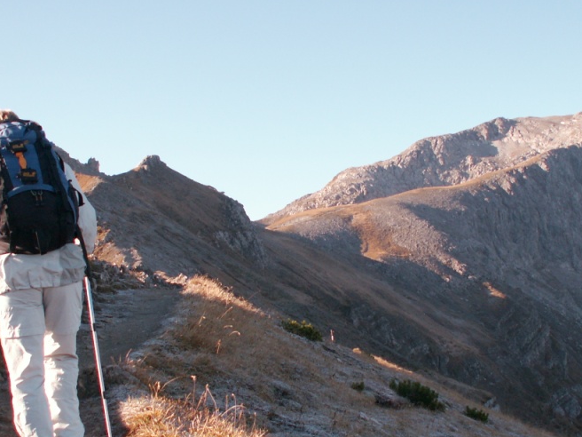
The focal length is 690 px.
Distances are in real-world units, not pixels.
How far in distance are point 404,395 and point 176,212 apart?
124 ft

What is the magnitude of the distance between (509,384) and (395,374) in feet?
177

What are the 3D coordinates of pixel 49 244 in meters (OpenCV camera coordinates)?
(-2.00, 0.22, 5.77)

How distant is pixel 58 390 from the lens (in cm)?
595

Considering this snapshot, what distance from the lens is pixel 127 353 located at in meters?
9.27

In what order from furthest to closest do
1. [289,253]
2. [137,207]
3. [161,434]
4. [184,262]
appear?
[289,253] > [137,207] > [184,262] > [161,434]

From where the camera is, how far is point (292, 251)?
74.1 m

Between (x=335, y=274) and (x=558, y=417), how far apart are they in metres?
26.1

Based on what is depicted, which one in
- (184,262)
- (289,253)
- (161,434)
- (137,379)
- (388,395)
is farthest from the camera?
(289,253)

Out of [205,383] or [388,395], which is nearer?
[205,383]

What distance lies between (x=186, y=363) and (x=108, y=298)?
5.80 meters

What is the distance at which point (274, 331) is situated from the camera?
555 inches

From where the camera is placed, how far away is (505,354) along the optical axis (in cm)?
7474

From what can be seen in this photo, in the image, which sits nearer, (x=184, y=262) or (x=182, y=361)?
(x=182, y=361)

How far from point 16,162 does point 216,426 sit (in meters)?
2.95

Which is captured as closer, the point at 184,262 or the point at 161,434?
the point at 161,434

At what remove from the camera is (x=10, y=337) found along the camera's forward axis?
18.6 feet

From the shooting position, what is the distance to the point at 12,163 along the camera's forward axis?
5.75m

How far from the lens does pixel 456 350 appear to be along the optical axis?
68792 millimetres

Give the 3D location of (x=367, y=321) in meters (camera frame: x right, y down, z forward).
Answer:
(7.08, 9.47, 63.09)

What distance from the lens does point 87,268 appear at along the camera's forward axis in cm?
628

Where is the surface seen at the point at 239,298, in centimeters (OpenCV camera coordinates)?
(-124, 192, 1644)

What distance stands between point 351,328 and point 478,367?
61.0 ft
